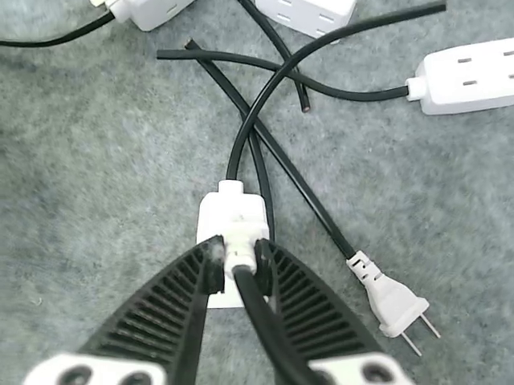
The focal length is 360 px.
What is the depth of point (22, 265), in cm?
16.4
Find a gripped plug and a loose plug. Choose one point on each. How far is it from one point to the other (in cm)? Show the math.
Gripped plug: pixel (238, 261), depth: about 11.9 cm
Loose plug: pixel (397, 305), depth: about 16.6 cm
Difference in the image plane: about 7.6 cm
Depth difference = 16.6 - 11.9 = 4.7 cm
Total distance = sqrt(difference in the image plane^2 + depth difference^2) = sqrt(7.6^2 + 4.7^2) = 8.9 cm
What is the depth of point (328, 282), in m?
0.179
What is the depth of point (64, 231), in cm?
16.9
